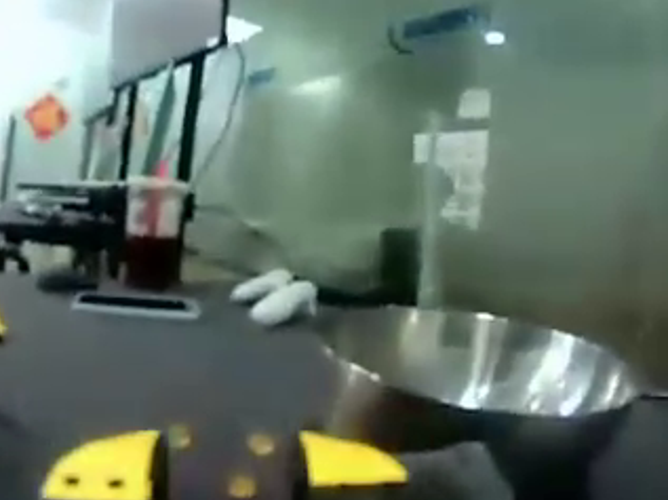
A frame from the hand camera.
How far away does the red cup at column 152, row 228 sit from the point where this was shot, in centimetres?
65.5
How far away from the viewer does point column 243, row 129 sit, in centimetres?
129.0
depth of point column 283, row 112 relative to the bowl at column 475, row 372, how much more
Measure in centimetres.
83.8
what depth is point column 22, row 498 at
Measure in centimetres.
14.9
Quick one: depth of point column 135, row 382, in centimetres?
32.0
